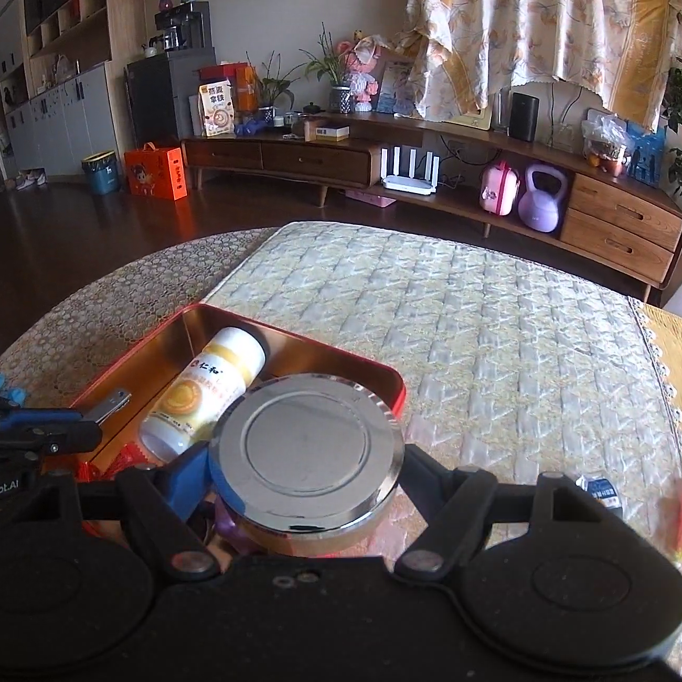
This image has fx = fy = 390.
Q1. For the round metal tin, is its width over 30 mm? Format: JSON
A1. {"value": true}

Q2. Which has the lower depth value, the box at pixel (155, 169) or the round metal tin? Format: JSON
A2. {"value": "round metal tin"}

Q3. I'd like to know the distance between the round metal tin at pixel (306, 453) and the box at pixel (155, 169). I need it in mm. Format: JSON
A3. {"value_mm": 2352}

